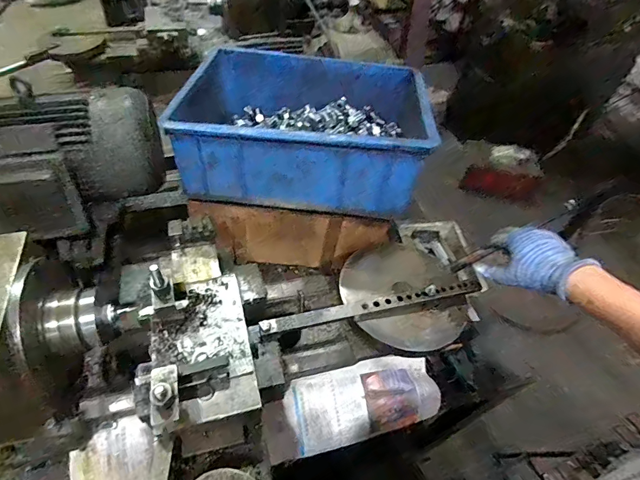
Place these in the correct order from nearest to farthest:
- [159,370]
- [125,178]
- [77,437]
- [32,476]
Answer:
1. [159,370]
2. [77,437]
3. [32,476]
4. [125,178]

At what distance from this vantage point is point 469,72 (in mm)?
2364

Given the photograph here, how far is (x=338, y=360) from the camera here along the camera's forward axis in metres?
0.52

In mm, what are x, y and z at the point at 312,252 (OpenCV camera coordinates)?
(-16, 23, 720)

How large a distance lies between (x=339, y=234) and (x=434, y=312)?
0.21m

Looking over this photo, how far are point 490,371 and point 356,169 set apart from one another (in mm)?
437

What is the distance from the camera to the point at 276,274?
29.57 inches

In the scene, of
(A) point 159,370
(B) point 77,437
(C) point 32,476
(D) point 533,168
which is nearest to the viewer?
(A) point 159,370

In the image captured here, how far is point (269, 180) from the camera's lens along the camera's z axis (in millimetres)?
587

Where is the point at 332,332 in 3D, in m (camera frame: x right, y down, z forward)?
(0.017, 0.138, 0.560)

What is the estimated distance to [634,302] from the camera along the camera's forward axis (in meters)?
0.42

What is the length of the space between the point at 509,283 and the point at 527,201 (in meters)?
1.82

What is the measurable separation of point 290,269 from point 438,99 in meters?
2.25

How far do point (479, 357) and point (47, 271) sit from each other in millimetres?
763

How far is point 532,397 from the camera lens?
154.0 centimetres

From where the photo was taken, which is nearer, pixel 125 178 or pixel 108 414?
pixel 108 414

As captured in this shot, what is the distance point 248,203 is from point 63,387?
364 millimetres

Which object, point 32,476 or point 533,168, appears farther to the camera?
point 533,168

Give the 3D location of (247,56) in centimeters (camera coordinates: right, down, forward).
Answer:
(-14.4, -36.3, 72.2)

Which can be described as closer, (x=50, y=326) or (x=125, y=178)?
(x=50, y=326)

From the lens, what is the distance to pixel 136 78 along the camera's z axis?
43.80 inches

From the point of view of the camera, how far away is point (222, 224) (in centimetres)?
66.0

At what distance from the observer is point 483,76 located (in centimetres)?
229.2
